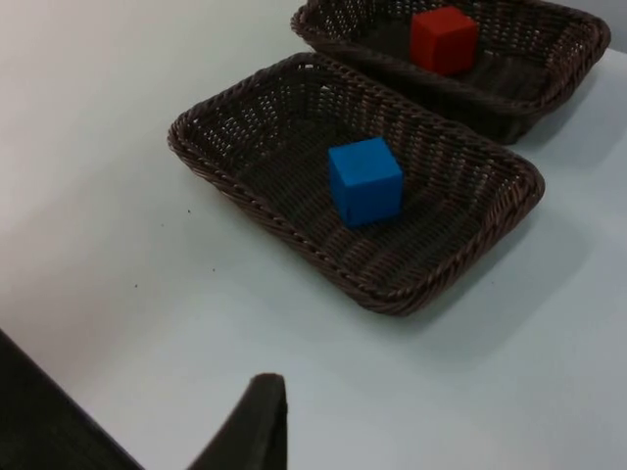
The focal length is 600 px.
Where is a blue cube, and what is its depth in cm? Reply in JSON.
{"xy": [364, 181], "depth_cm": 47.7}
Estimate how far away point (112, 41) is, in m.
0.759
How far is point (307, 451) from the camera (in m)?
0.399
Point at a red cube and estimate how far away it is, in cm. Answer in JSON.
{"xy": [445, 39], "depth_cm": 60.6}
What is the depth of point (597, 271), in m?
0.487
